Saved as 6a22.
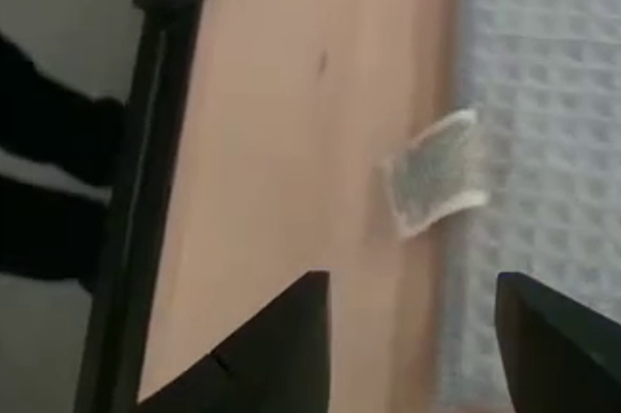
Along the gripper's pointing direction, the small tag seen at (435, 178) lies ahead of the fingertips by 5.4 centimeters.
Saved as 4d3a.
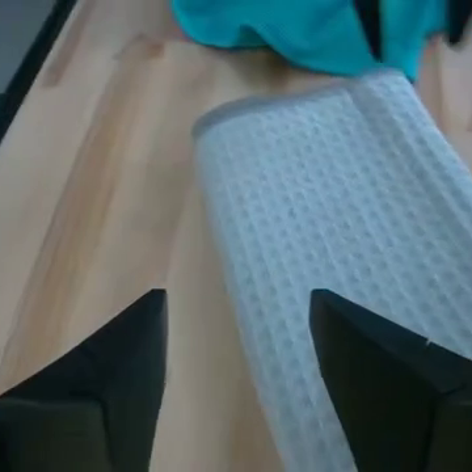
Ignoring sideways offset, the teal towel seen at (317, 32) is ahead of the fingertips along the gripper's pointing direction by 18.5 centimeters.
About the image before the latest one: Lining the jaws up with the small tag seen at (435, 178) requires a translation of 0.5 centimeters right and 0.3 centimeters up.
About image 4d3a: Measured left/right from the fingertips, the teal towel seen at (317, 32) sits 5.3 centimeters right.
